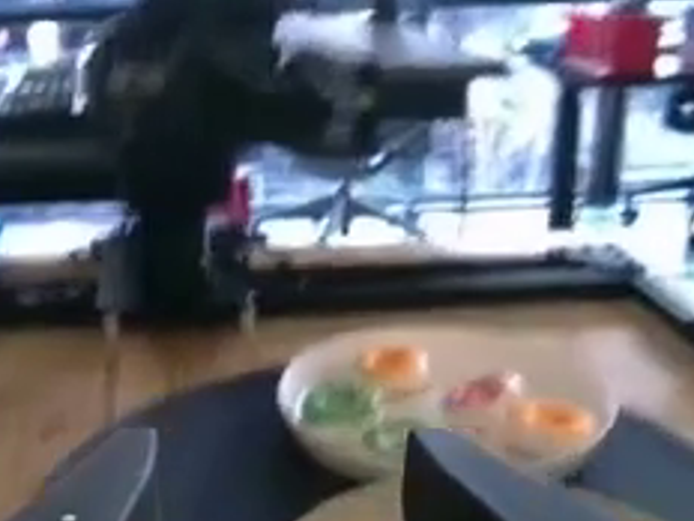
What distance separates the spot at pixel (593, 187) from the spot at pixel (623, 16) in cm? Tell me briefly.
My estimate is 118.3 centimetres.
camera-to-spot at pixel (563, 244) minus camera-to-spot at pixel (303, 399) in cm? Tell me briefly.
It's 31.7 centimetres deeper.
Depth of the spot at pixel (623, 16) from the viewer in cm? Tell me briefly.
I'd say 296.3 centimetres.
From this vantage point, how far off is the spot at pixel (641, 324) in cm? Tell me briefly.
Somewhere near 77.5 centimetres.
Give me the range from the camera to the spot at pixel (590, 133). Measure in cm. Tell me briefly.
Around 377.7 centimetres.
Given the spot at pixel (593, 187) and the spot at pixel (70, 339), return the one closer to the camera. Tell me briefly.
the spot at pixel (70, 339)
